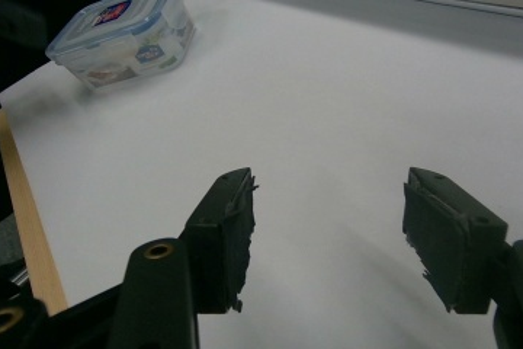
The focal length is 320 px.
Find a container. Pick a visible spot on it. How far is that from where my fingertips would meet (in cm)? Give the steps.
Where the fingertips would meet: at (328, 192), depth ≈ 11.2 cm
Container: at (121, 38), depth ≈ 26.9 cm
Ahead = object depth − fingertip depth = 26.9 − 11.2 = 15.7 cm
Right of the fingertips ≈ -16.5 cm
Down from the fingertips ≈ -12.3 cm
Straight-line distance = √(ahead² + right² + down²) = √(15.7² + (-16.5)² + (-12.3)²) = 25.9 cm
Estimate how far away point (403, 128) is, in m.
0.186
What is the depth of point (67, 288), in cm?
19.1
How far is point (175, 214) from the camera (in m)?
0.200
